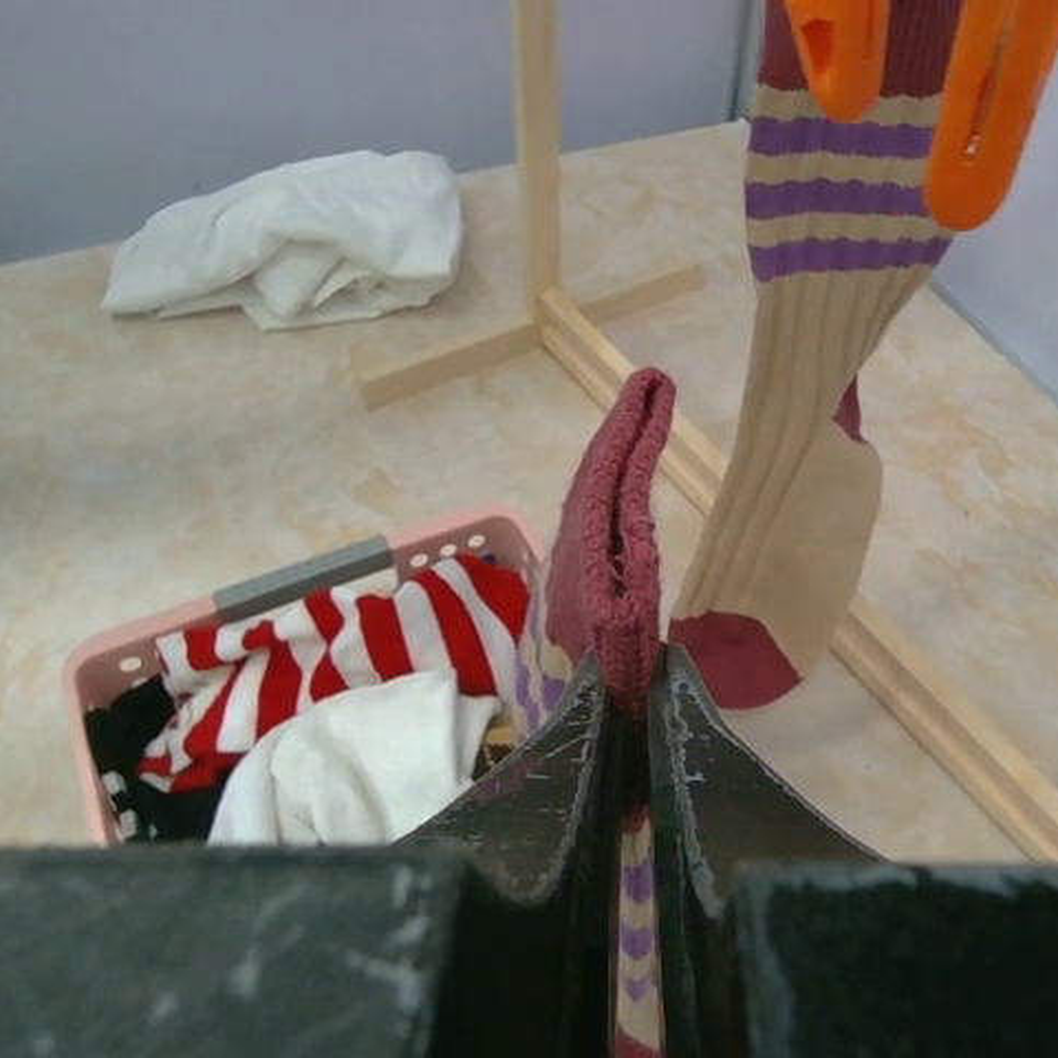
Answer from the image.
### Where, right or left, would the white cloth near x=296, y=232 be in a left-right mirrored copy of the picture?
right

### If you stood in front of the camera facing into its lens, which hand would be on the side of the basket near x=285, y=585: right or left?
right

